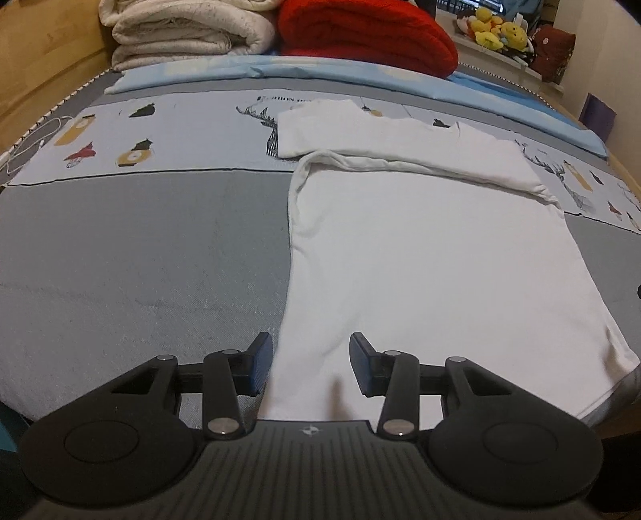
Question: What's the distance to pixel (x=236, y=458) from the camera position (cm)? Roughly is fine. Leave out the unit.
Answer: 5

Question: Tell me the distance from the camera to pixel (x=318, y=212). (in cm) Roughly is fine. Leave out the unit.
Answer: 32

Question: Out of pixel (x=394, y=145) and pixel (x=228, y=198), which one is the farther away?
Answer: pixel (x=394, y=145)

